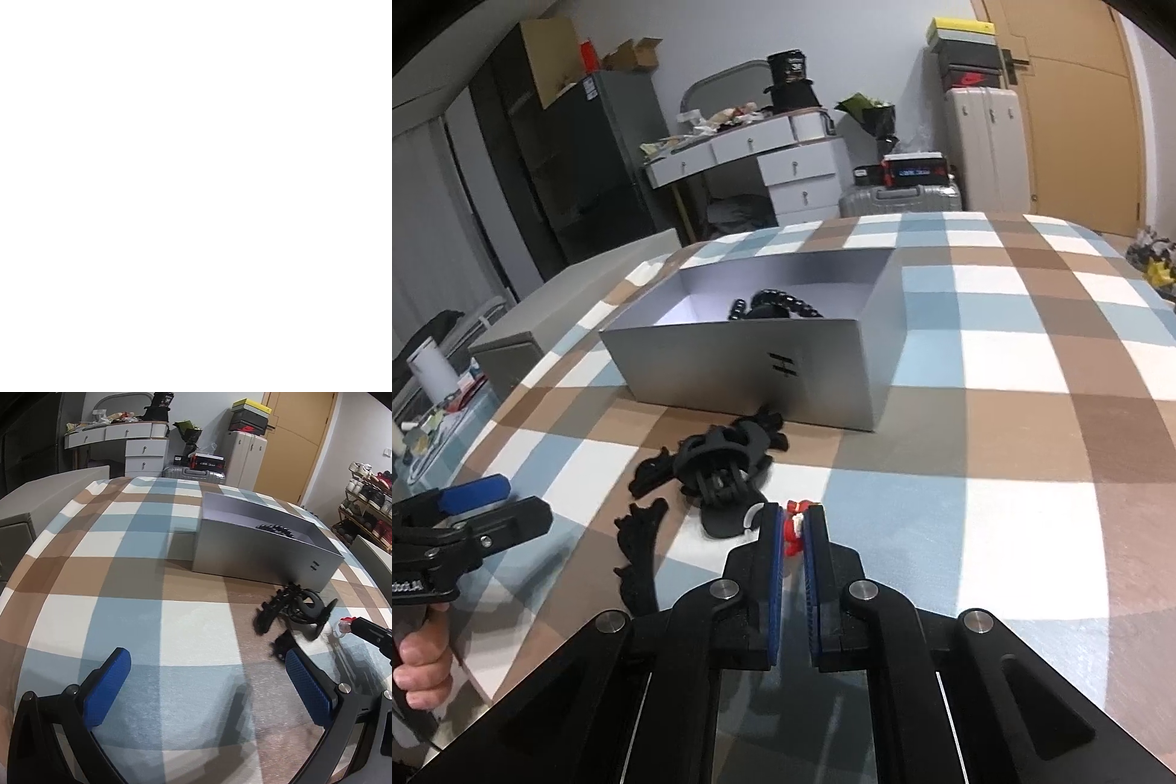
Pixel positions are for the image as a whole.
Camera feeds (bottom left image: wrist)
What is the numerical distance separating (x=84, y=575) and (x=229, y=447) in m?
1.71

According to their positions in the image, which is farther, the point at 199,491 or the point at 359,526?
the point at 359,526

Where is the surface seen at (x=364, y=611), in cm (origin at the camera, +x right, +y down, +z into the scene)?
(28.0, 3.4, 21.2)

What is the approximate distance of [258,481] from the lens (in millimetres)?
1888

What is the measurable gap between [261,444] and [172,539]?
1585mm

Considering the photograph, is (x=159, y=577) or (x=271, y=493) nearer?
(x=159, y=577)

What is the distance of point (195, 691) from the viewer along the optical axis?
4.60 inches

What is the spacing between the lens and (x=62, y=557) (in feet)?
0.64

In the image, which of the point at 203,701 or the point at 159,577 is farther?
the point at 159,577

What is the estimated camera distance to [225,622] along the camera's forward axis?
0.16m

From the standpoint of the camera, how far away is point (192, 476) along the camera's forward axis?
121.0 centimetres

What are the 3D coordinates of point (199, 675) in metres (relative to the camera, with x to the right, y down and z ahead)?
(0.001, 0.064, 0.126)

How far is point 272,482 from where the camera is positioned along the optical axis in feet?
6.18

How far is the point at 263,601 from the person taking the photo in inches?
6.91

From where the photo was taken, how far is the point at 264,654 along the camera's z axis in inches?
5.71

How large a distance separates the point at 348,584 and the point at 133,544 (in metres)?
0.37

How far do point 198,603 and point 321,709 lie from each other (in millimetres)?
138
